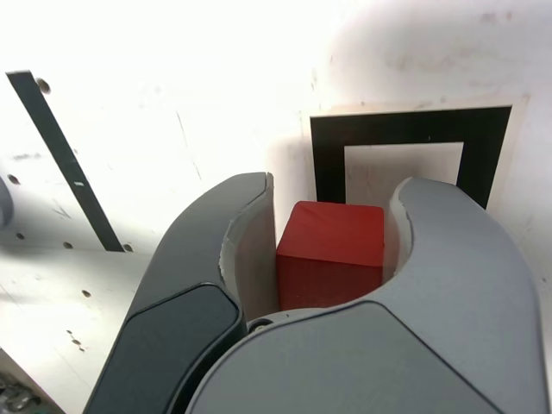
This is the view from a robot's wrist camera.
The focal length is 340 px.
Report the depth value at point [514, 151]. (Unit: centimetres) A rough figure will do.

17 cm

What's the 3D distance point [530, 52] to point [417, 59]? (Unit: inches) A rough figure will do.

2 in

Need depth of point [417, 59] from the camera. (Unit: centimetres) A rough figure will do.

16 cm

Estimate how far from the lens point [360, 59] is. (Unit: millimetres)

163 mm

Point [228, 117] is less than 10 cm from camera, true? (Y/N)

N

